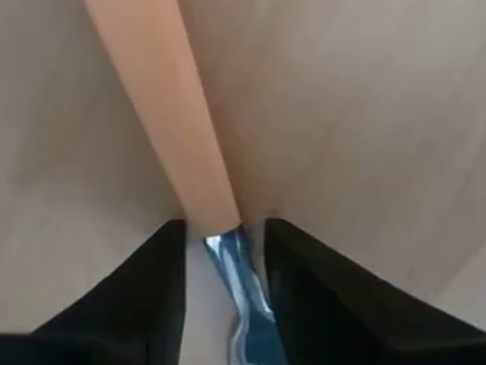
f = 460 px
(1) What's the spacing between the jaw tips and the fork seen at (149, 56)?
Options: 14 mm | 25 mm | 48 mm | 89 mm
Solution: 48 mm
